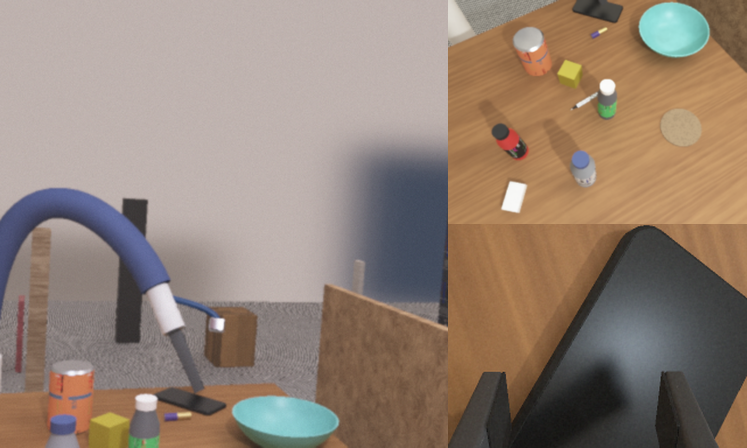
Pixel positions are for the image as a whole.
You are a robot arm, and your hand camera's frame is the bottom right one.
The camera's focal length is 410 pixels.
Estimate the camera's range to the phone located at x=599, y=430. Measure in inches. Somewhere near 5.3 in.
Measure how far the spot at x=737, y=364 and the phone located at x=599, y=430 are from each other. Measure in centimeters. 5.8 cm
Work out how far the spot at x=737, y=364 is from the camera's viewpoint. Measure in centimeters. 15.2 cm or so.
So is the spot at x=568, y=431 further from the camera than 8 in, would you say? Nope.
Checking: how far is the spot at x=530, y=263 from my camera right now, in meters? Roughly 0.133 m from the viewpoint.
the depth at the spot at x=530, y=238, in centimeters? 13.3 cm.
